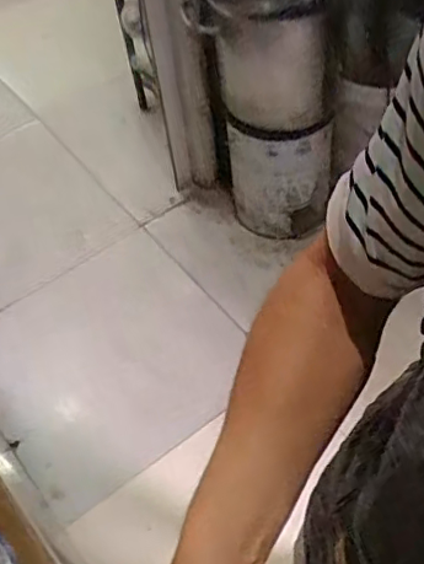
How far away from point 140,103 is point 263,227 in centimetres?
62.4

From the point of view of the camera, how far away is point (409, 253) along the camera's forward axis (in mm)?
382

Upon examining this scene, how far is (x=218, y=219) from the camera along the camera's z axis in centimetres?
198.1

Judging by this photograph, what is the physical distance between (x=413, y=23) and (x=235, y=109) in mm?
621

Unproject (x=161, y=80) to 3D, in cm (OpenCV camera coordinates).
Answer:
(-12.8, -51.9, 184.6)

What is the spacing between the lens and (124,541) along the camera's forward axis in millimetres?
1457

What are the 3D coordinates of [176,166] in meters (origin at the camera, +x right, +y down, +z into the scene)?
(-0.105, -0.343, 2.109)

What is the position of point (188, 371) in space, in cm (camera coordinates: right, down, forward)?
(-6.3, 24.4, 188.8)

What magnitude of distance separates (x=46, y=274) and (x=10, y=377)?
1.002 feet

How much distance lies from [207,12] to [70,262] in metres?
0.793

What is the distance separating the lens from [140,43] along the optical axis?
75.66 inches

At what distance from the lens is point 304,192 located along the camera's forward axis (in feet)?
5.670

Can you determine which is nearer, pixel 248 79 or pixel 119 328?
pixel 248 79

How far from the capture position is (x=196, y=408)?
181.2 centimetres

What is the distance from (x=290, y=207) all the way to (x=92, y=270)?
0.576m

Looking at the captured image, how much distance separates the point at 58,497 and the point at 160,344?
522mm

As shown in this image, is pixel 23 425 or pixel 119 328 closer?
pixel 23 425

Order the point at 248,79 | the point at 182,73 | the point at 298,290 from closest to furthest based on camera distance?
the point at 298,290, the point at 248,79, the point at 182,73

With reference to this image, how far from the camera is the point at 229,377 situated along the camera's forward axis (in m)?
1.890

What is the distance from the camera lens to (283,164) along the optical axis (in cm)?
163.9

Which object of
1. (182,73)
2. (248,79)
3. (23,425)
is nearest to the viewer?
(248,79)

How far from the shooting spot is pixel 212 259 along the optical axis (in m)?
2.048

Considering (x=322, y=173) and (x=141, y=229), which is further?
(x=141, y=229)
